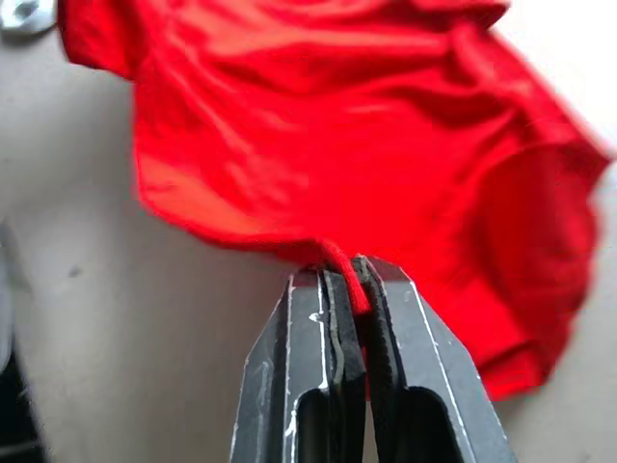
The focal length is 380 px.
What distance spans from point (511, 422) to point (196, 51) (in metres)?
0.251

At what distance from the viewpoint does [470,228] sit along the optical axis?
0.615 feet

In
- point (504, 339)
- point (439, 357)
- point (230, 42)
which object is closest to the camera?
point (439, 357)

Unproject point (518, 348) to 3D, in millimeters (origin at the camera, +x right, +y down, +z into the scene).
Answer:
(97, 55, 174)

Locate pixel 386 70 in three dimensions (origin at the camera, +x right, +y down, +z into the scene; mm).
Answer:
(45, -93, 221)

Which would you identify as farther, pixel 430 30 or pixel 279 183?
pixel 430 30

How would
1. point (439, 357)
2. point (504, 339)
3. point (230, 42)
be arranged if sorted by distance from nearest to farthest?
point (439, 357) < point (504, 339) < point (230, 42)

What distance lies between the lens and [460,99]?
8.33 inches

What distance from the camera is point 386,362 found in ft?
0.209

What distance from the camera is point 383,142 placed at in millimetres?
209

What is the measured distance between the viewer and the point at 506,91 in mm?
205

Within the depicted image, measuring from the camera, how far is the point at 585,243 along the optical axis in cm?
18.6

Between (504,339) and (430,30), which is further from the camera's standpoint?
(430,30)

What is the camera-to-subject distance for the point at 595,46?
22.8 centimetres

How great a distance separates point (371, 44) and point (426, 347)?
0.672 feet

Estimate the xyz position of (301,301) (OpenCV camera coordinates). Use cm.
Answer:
(-0.1, 1.3, 7.1)

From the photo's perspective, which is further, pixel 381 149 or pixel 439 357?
pixel 381 149

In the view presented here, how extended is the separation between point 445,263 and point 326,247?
11.0cm

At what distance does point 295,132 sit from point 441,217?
0.090m

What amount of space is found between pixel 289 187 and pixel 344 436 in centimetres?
14.3

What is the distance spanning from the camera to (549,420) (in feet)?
0.556

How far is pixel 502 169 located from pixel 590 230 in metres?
0.053

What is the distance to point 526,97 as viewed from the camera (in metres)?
0.203
